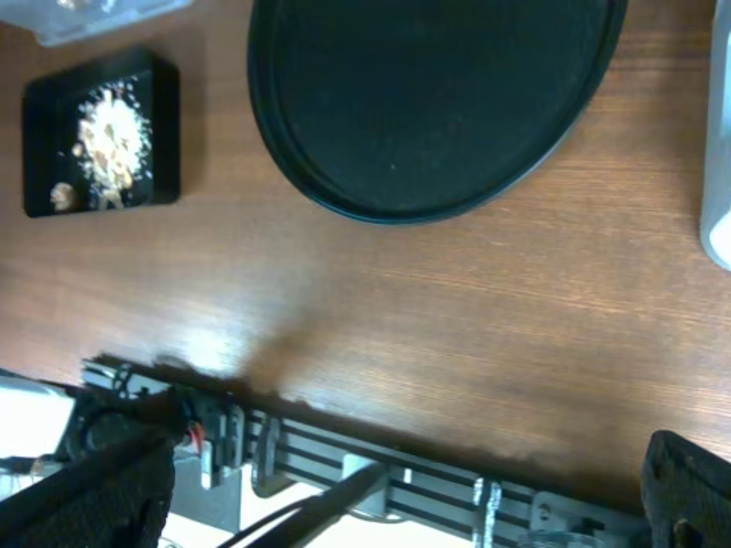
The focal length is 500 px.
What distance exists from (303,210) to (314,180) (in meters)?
0.036

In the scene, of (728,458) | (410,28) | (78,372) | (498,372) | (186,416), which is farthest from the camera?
(78,372)

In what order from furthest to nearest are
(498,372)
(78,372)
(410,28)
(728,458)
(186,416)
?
(78,372) → (186,416) → (410,28) → (498,372) → (728,458)

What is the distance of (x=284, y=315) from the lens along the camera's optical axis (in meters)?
0.530

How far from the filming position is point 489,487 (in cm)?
39.8

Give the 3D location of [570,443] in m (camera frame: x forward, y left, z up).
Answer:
(0.380, -0.163, -0.135)

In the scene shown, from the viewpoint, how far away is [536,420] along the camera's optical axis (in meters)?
0.394

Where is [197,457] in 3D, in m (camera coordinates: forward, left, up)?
(0.570, 0.187, -0.206)

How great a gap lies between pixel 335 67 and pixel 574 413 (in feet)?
1.266

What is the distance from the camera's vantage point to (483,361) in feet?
1.368

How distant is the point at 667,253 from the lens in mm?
343

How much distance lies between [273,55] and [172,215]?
0.228 metres

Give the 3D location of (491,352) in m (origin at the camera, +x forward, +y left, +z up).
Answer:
(0.414, -0.107, -0.067)

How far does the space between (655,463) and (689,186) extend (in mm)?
323

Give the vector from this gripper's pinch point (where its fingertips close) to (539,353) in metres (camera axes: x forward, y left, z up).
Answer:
(0.298, -0.135, -0.030)

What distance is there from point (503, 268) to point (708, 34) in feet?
0.734

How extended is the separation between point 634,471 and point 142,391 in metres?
0.535

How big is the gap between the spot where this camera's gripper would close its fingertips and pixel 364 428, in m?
0.402

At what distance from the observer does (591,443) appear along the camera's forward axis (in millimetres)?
372

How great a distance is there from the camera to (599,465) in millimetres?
369

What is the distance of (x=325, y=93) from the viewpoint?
1.631ft

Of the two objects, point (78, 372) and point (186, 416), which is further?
point (78, 372)

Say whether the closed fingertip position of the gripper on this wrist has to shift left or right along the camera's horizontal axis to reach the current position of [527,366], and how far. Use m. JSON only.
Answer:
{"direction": "right", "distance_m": 0.126}

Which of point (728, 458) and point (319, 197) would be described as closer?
point (728, 458)

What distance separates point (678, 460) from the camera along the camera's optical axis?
0.259 ft

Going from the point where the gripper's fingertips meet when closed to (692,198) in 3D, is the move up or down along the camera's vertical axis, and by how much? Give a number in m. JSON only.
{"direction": "up", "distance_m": 0.089}

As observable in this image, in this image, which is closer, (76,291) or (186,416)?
(186,416)
